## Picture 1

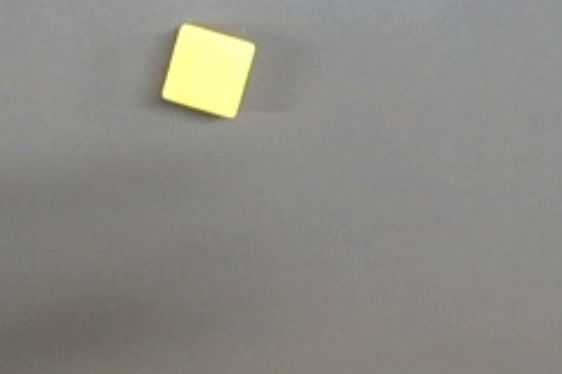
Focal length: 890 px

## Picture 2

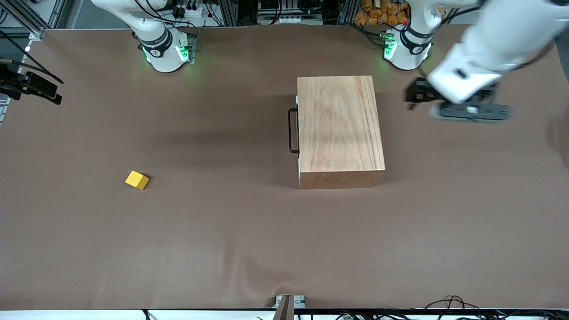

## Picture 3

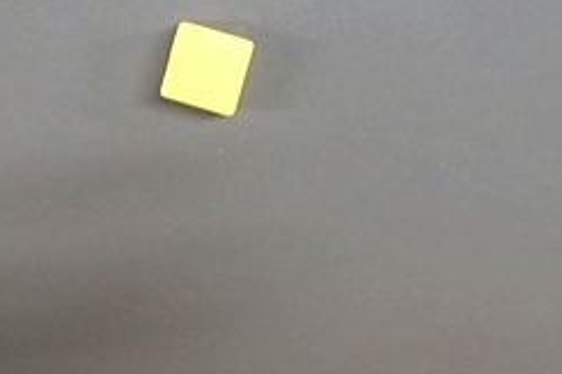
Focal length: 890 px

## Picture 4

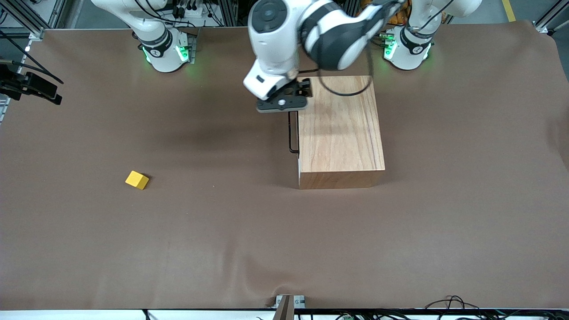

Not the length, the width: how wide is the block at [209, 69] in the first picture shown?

around 5.5 centimetres

